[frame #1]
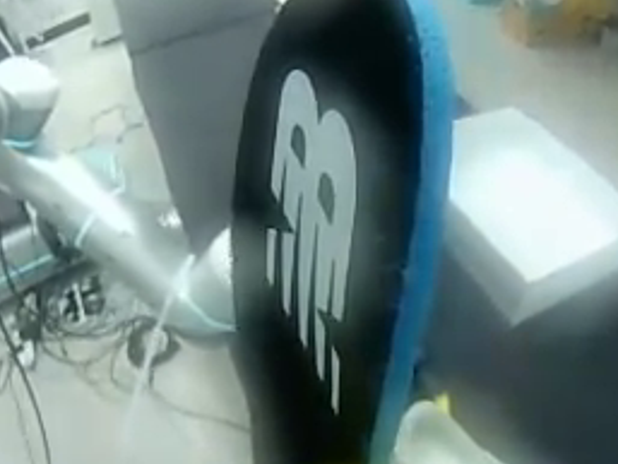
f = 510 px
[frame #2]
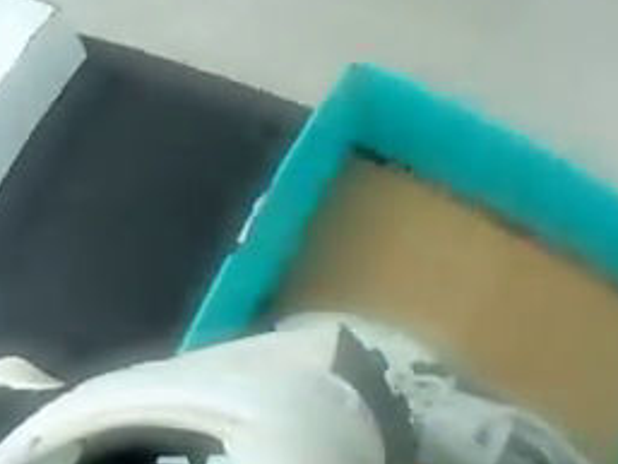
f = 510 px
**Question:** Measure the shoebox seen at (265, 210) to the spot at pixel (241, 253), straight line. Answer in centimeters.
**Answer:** 3.4

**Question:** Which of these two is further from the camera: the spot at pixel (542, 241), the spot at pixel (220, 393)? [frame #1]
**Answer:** spot at pixel (220, 393)

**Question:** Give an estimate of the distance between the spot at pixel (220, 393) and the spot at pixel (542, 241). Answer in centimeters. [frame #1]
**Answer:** 115.5

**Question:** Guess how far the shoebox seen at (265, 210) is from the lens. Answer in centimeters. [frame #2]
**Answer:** 33.7

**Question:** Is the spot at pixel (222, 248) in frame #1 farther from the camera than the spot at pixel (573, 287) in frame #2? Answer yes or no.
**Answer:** Yes.

